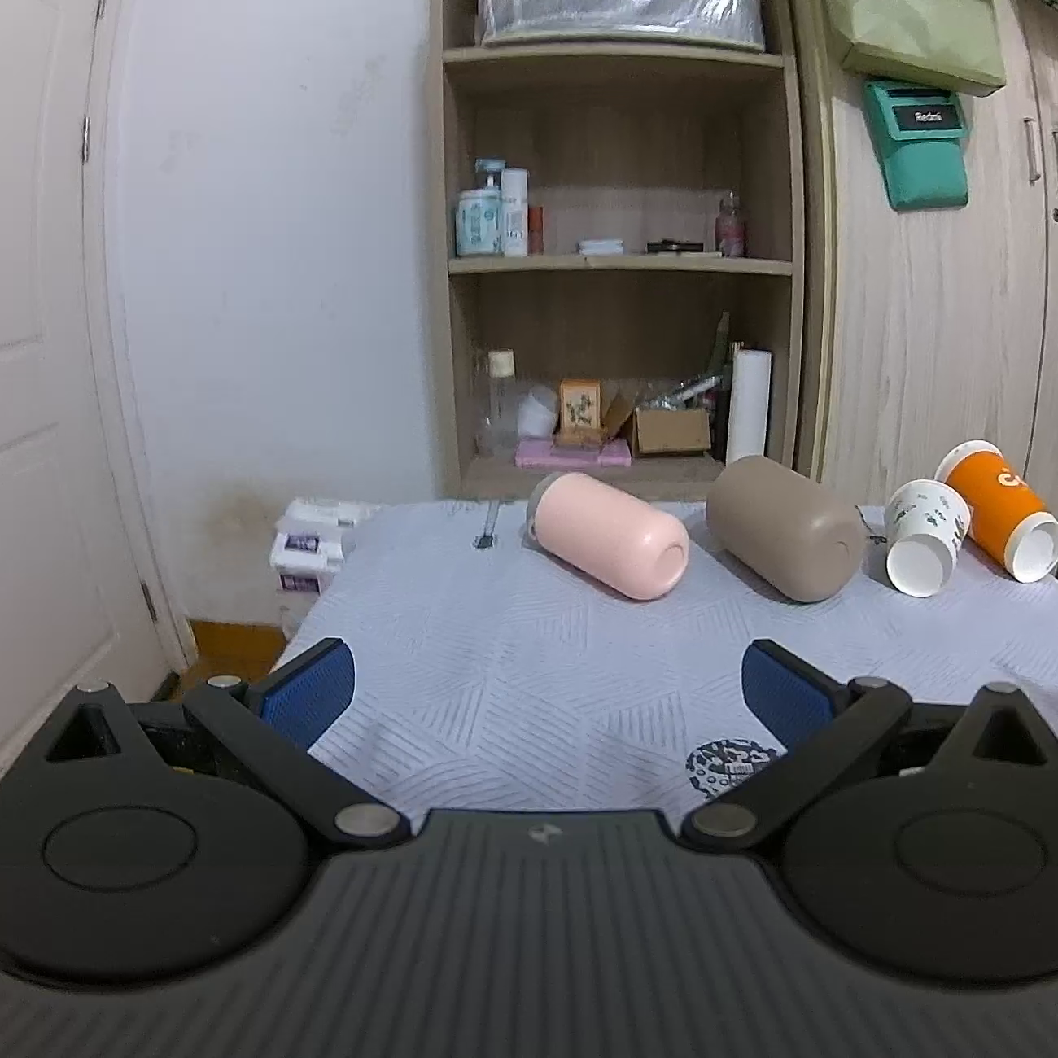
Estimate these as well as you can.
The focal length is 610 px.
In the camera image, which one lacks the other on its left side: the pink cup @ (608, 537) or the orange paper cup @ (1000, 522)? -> the pink cup
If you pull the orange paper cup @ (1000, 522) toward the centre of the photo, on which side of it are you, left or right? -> left
